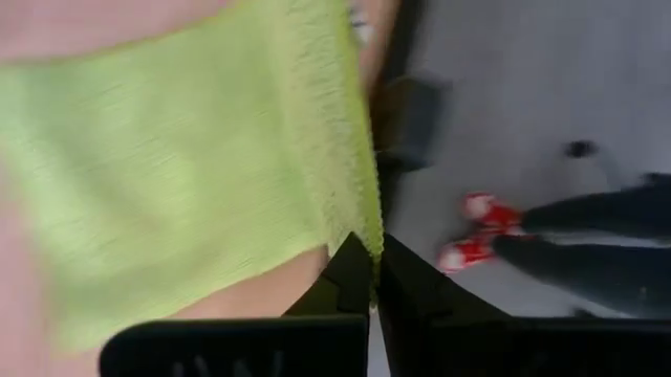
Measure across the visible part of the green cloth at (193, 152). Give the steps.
True size ~ 15.2 cm
Edges: (161, 37), (231, 284)
Size in the image = sqrt((231 - 161)**2 + (284 - 37)**2) = 257 px
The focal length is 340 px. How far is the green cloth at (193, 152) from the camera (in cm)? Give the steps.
Distance from the camera = focal length * true size / size in the image = 340 * 15.2 / 257 = 20.1 cm
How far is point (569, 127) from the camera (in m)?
1.118
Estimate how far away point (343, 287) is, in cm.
6.9
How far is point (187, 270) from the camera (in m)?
0.198
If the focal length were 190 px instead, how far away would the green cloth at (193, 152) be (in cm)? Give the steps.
Distance from the camera = focal length * true size / size in the image = 190 * 15.2 / 257 = 11.2 cm
